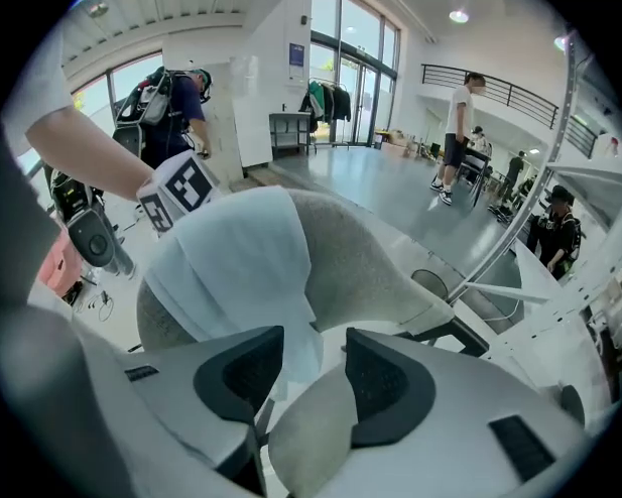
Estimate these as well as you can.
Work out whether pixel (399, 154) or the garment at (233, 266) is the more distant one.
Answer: Pixel (399, 154)
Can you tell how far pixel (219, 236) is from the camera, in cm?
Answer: Roughly 11.1 centimeters
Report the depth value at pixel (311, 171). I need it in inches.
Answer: Roughly 71.7 inches
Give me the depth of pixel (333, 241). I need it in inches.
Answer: Roughly 6.2 inches
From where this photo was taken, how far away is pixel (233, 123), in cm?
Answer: Roughly 161.4 centimeters
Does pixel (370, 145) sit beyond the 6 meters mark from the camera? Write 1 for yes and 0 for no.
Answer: 0
